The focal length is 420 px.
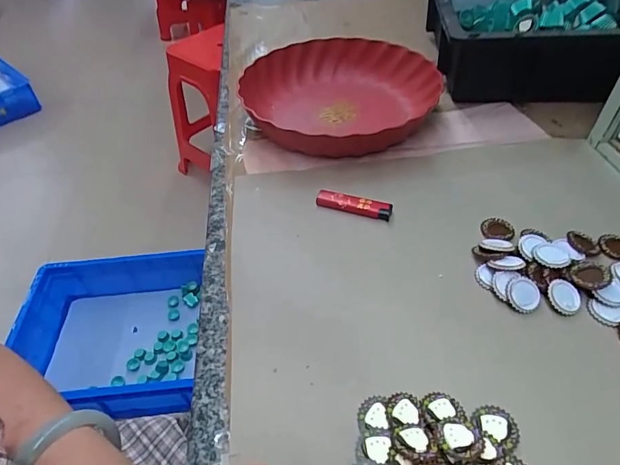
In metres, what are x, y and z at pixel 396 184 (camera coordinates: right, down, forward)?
(0.094, -0.052, 0.458)

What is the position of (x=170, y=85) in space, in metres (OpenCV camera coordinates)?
(-0.532, -0.559, 1.597)

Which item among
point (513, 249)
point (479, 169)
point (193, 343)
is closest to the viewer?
point (513, 249)

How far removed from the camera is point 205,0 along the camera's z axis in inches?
99.46

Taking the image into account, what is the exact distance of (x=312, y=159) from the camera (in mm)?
489

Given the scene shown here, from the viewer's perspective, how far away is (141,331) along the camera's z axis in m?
1.22

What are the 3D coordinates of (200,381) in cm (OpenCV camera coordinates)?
(-8.3, 11.2, 31.5)

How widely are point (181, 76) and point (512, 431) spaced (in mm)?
1502

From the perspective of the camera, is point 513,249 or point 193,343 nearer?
point 513,249

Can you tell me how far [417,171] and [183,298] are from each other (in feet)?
3.17

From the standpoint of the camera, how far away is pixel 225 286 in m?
0.37

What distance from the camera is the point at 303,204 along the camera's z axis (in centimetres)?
43.1

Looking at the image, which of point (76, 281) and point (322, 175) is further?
point (76, 281)

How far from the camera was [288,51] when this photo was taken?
0.65 metres

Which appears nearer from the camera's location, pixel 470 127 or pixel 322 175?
pixel 322 175

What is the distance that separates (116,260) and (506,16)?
3.676ft

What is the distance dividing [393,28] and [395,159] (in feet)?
1.93

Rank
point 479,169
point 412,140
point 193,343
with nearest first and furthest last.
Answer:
point 479,169
point 412,140
point 193,343

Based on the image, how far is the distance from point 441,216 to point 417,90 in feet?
0.84

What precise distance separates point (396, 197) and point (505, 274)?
13.8 cm

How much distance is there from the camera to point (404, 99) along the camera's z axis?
592mm

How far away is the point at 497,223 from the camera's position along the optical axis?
403 mm

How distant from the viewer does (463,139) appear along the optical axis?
512 mm
